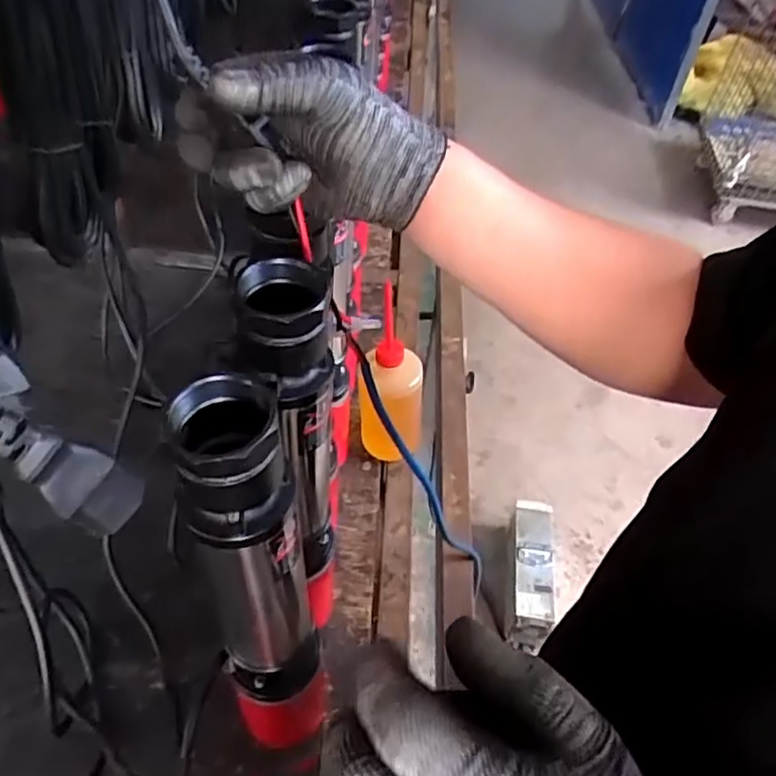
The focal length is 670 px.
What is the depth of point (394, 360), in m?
0.736
